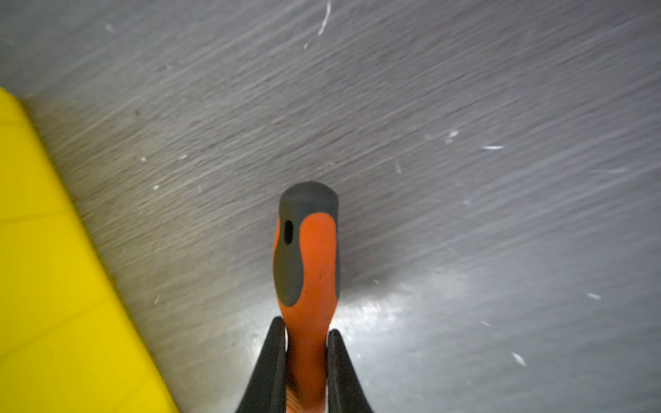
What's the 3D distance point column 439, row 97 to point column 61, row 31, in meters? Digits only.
0.172
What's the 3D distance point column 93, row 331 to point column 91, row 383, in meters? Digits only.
0.021
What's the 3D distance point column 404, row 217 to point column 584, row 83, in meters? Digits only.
0.083
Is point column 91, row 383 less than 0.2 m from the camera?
yes
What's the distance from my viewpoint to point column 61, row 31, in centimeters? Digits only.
10.6
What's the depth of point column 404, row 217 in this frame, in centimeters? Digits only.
10.5
